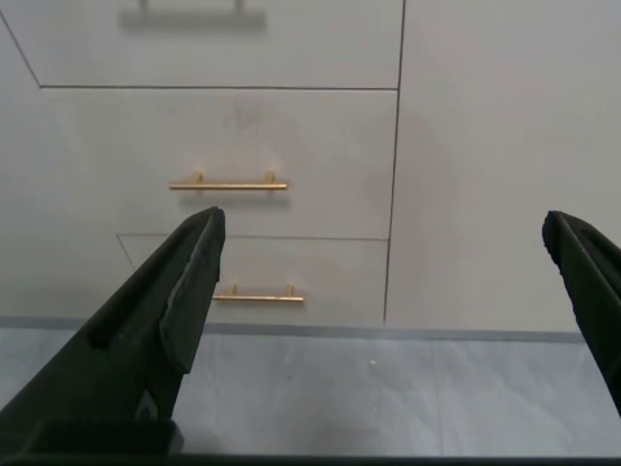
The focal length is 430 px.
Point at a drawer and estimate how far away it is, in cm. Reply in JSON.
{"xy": [172, 43], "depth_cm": 44.7}
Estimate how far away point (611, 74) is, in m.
0.46
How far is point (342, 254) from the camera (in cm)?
66.9
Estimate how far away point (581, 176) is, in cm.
55.3
